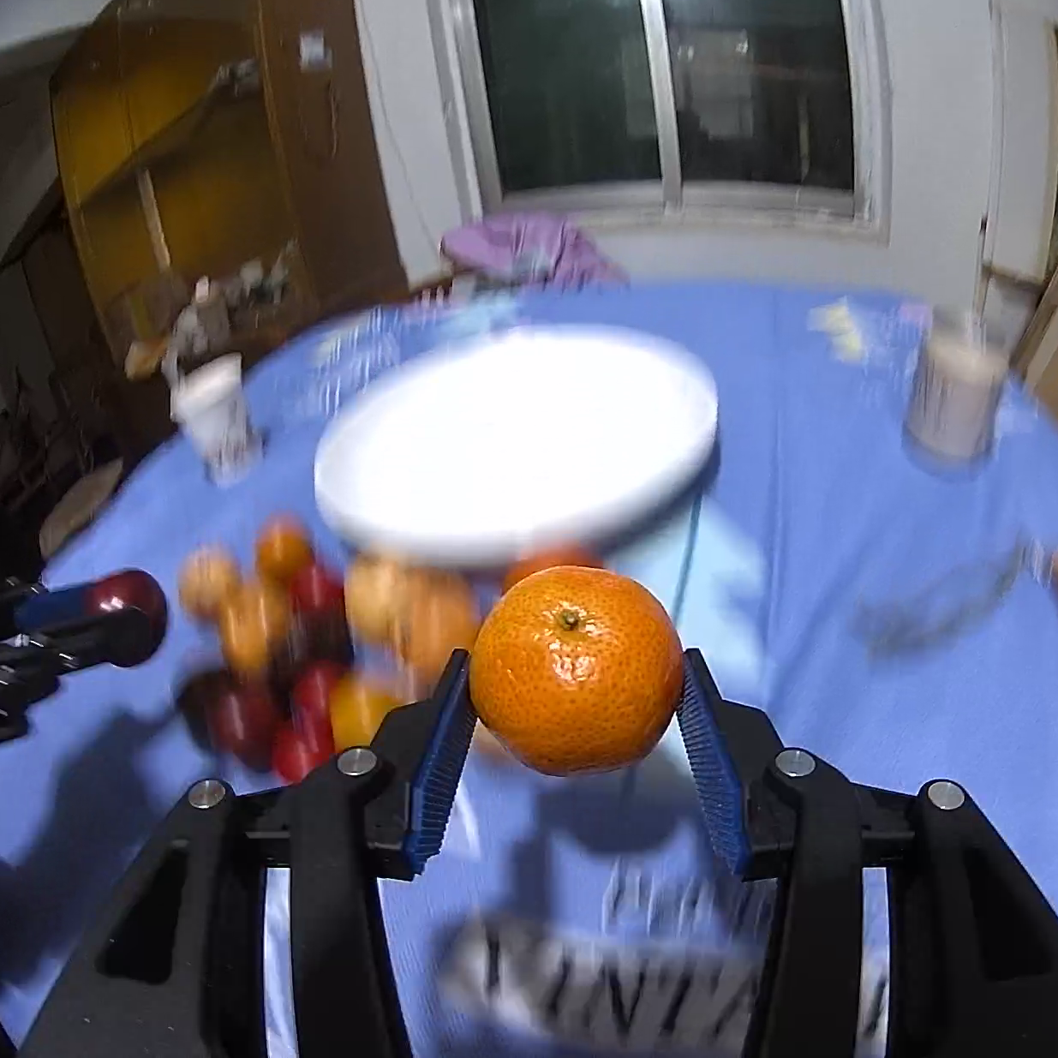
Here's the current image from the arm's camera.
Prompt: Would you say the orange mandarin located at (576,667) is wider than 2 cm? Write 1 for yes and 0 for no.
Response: 1

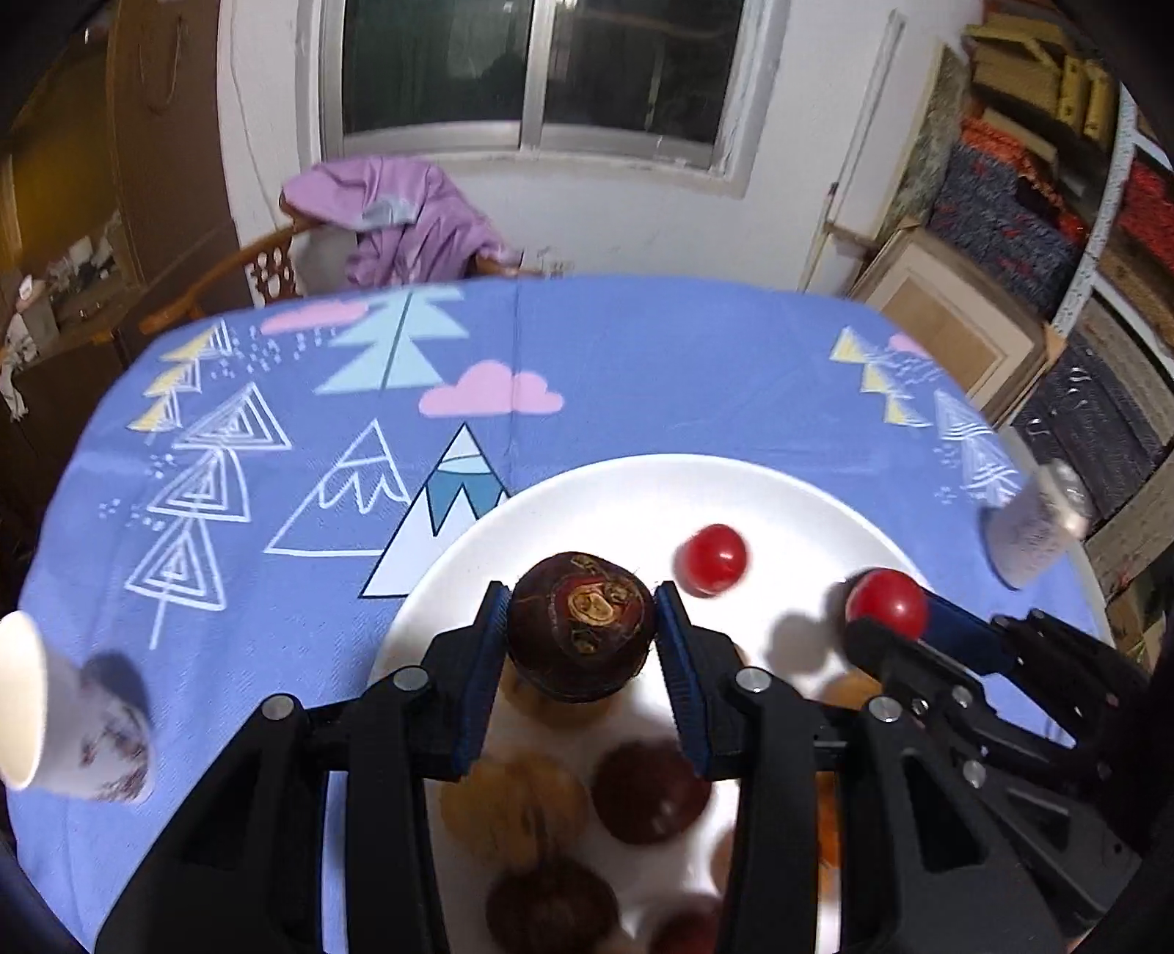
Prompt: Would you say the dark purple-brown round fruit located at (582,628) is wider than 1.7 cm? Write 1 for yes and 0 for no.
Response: 1

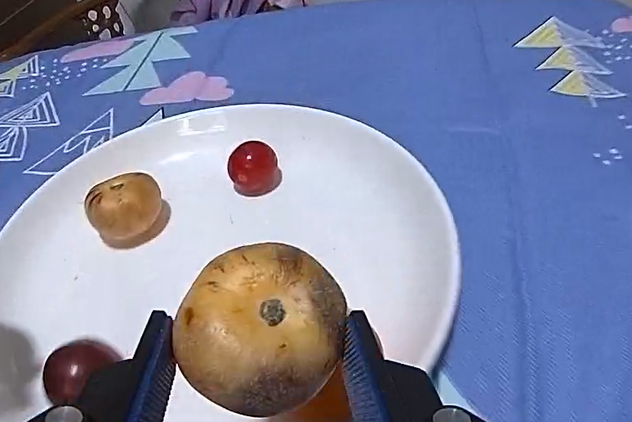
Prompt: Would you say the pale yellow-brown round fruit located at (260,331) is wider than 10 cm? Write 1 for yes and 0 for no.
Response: 0

